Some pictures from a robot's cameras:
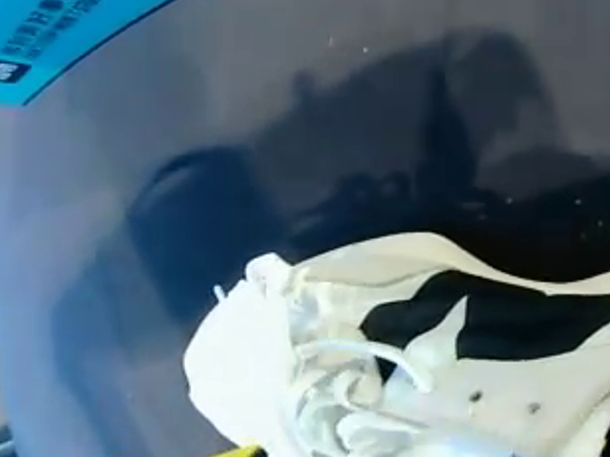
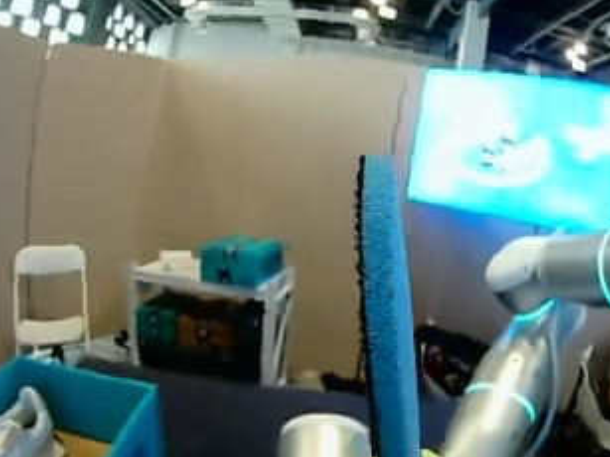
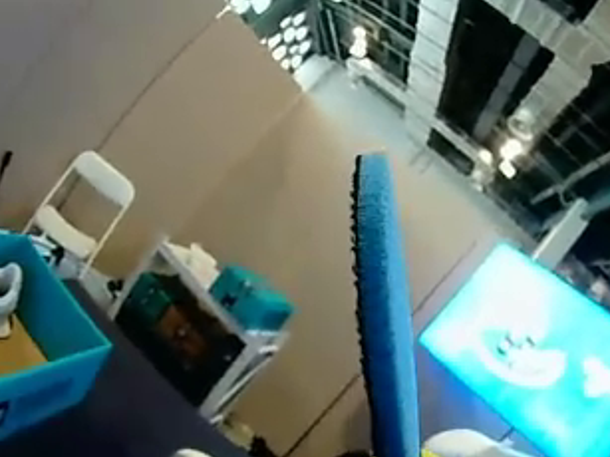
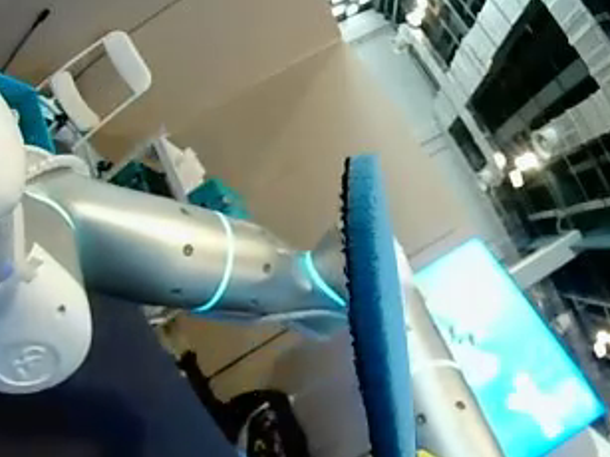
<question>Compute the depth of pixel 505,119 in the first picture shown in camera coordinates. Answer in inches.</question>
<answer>Estimated at 6.8 inches.</answer>
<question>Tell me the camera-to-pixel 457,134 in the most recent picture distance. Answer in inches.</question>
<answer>Pixel 457,134 in the most recent picture sits about 281.5 inches away.</answer>
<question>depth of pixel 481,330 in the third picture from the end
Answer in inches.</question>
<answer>That's 79.0 inches.</answer>
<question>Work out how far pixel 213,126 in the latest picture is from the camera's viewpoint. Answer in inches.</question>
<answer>The depth is 101.3 inches.</answer>
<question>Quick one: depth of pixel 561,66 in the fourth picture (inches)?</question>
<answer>Roughly 164.9 inches from the viewpoint.</answer>
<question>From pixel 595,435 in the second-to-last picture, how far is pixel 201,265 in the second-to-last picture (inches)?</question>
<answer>Best guess: 78.1 inches.</answer>
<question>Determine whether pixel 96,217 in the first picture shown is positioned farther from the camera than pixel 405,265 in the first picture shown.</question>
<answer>yep</answer>
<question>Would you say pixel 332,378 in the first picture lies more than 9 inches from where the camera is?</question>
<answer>nope</answer>
